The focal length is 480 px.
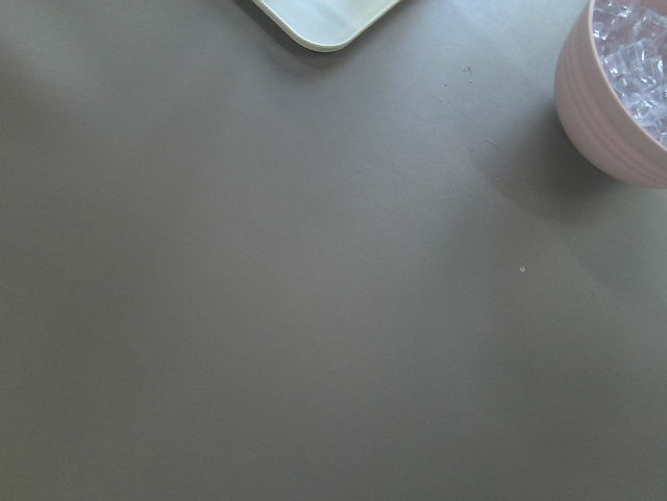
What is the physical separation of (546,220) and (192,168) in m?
0.30

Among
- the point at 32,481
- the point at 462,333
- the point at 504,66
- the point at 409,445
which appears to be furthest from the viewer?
the point at 504,66

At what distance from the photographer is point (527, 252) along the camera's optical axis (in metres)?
0.41

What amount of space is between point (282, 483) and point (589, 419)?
245 millimetres

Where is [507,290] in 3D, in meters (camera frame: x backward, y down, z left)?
(-0.397, 0.031, -0.142)

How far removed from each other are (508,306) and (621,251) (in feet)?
0.45

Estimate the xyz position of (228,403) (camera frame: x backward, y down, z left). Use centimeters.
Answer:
(-32.2, 10.0, 7.0)

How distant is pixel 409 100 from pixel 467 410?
0.858ft

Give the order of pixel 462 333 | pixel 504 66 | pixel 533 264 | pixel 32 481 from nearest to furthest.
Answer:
pixel 32 481 < pixel 462 333 < pixel 533 264 < pixel 504 66

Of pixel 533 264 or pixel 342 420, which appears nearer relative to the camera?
pixel 342 420

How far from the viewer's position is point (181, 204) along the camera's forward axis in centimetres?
35.1

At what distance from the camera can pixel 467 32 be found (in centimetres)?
46.6

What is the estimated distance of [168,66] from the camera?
37.9 centimetres

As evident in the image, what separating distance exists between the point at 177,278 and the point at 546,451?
30.2 centimetres

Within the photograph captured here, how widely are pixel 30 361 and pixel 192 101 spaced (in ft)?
0.70

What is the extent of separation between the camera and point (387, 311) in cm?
36.7

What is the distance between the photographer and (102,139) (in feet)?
1.15

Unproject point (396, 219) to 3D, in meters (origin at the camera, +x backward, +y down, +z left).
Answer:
(-0.390, -0.027, -0.050)

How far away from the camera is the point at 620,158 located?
399 mm

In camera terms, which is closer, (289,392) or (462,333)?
(289,392)

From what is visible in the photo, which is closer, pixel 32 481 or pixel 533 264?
pixel 32 481

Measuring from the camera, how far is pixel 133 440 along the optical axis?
303 millimetres

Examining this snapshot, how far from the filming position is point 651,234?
453 mm
